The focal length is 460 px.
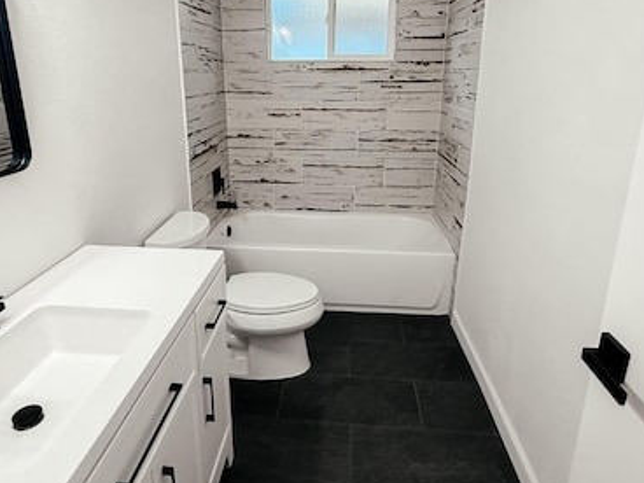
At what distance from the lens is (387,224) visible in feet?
11.1

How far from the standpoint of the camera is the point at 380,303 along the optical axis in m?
2.88

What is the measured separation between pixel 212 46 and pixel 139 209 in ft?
4.86

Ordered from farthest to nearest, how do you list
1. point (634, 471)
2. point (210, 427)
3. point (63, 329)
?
point (210, 427) > point (63, 329) > point (634, 471)

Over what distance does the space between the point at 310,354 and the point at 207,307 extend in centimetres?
122

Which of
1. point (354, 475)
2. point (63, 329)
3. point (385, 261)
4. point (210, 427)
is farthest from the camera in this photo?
point (385, 261)

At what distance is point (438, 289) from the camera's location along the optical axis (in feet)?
9.18

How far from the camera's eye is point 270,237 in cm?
341

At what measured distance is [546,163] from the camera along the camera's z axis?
154 cm

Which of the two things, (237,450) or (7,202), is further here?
(237,450)

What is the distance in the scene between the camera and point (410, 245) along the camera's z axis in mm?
3150

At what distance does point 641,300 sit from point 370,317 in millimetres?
2124

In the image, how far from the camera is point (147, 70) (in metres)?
1.93

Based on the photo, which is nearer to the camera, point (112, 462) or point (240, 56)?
point (112, 462)

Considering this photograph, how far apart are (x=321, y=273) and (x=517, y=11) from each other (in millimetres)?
1711

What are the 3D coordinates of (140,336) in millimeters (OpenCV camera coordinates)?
(-418, 212, 1061)

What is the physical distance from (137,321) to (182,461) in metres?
0.39

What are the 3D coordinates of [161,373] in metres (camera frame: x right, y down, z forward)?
(-0.37, 0.29, 1.06)

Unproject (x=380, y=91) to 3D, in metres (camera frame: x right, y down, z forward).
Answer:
(0.40, -1.06, 3.15)

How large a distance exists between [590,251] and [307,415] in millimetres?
1333

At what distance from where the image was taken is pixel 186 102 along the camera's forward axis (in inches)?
94.0

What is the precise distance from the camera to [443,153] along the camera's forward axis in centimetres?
308

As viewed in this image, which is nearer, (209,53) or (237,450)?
(237,450)
